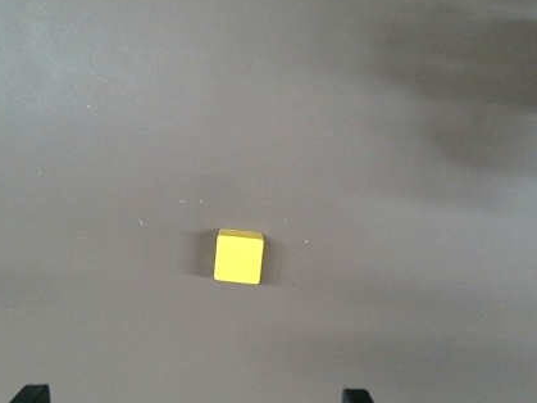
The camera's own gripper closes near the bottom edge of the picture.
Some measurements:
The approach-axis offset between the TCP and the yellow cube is 37.1 cm.
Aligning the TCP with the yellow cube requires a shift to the right.
